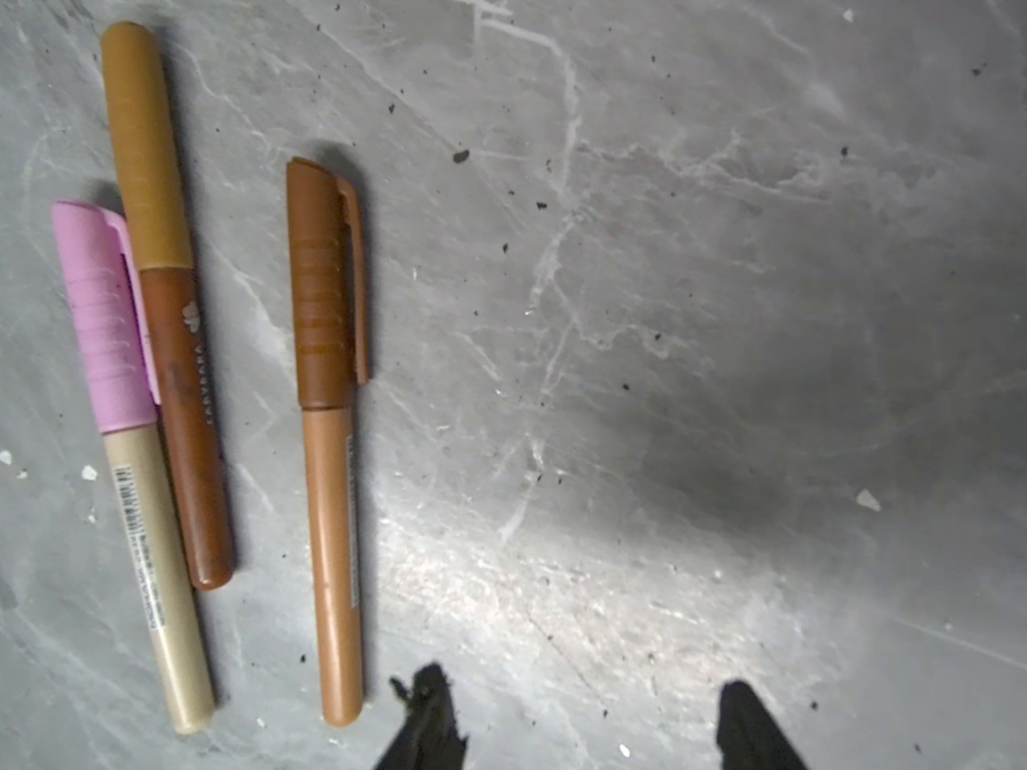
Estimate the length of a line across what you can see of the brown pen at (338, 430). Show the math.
Actual size ≈ 13.3 cm
Opposite edges: (321, 166), (357, 715)
Size in the image = √((357 − 321)² + (715 − 166)²) = 550 px
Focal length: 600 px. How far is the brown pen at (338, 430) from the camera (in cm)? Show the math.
Depth = focal length × actual size / size in the image = 600 × 13.3 / 550 = 14.5 cm
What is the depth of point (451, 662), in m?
0.162
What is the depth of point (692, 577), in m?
0.154
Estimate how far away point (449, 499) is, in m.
0.160
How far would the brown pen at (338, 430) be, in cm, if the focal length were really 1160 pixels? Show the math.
Depth = focal length × actual size / size in the image = 1160 × 13.3 / 550 = 28.1 cm
